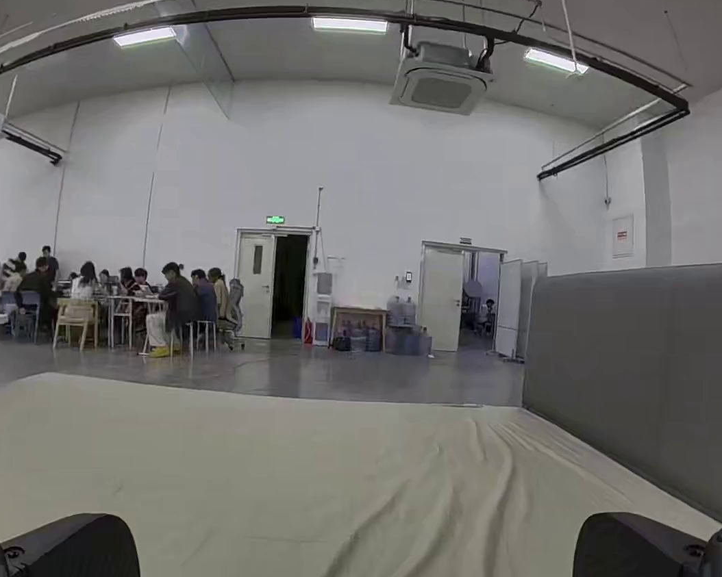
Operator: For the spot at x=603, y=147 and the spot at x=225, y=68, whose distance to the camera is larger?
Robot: spot at x=225, y=68
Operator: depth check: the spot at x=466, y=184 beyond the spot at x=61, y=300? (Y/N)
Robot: Y
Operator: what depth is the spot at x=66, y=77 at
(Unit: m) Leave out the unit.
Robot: 5.95
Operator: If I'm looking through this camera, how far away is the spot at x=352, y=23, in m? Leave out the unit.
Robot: 5.42
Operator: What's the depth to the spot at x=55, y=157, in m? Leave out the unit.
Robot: 6.67
